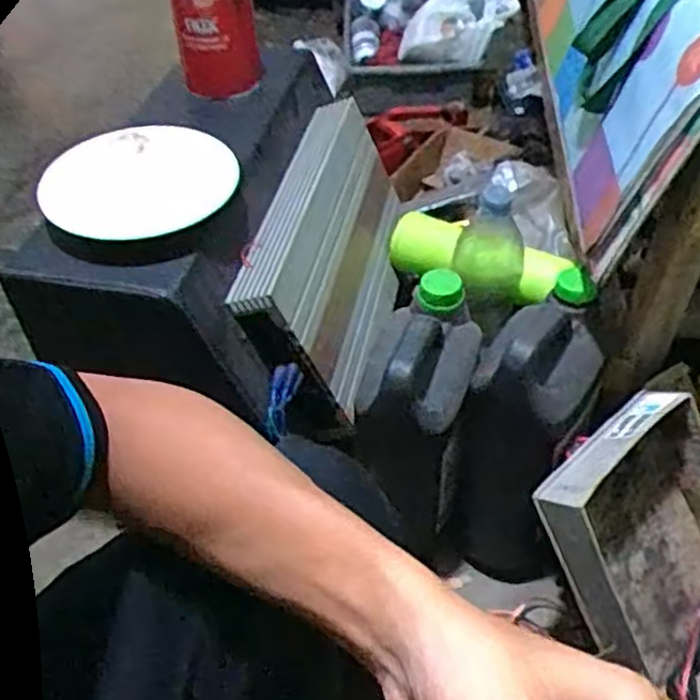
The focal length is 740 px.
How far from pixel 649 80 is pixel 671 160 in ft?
0.366

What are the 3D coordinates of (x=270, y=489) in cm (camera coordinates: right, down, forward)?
(-3.8, 6.7, 35.5)

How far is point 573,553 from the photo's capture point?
731 millimetres

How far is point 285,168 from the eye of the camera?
89.5 centimetres

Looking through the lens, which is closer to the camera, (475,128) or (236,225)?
(236,225)

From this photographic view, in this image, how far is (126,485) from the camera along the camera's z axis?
0.386 metres

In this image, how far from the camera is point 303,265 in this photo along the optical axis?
34.06 inches

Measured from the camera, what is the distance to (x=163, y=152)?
82.5 centimetres

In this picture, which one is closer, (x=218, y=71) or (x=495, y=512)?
(x=495, y=512)

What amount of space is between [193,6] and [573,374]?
64.1cm

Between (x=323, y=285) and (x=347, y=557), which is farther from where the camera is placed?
(x=323, y=285)

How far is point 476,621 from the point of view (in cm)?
27.8

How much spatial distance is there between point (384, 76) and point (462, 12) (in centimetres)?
21.1

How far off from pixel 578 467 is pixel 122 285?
0.474 m

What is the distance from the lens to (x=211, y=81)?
1.022 meters

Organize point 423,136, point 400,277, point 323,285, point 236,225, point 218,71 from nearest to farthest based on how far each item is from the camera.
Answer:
1. point 236,225
2. point 323,285
3. point 218,71
4. point 400,277
5. point 423,136

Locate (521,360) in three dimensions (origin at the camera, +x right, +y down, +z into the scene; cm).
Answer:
(16.8, 1.0, 73.0)

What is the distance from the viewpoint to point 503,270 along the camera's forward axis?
882 mm

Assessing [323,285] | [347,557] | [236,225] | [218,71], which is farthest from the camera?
[218,71]

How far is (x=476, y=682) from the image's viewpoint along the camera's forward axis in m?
0.259

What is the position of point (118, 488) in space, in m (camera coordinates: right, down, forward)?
(-0.121, 0.072, 0.388)

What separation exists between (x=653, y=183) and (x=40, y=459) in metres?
0.535

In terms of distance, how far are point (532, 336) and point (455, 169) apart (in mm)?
771
